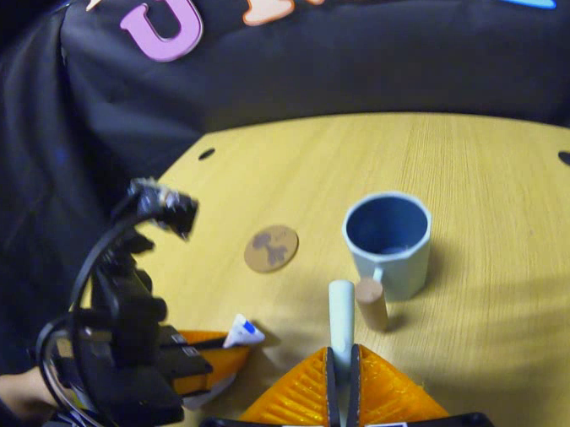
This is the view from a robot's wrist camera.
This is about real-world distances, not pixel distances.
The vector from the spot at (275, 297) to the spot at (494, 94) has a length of 57.1 centimetres.
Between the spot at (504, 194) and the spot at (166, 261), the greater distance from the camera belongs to the spot at (166, 261).
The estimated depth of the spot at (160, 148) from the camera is 82.3 centimetres.
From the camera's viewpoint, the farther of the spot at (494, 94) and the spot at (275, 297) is the spot at (494, 94).
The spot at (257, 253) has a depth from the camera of 34.3 centimetres.
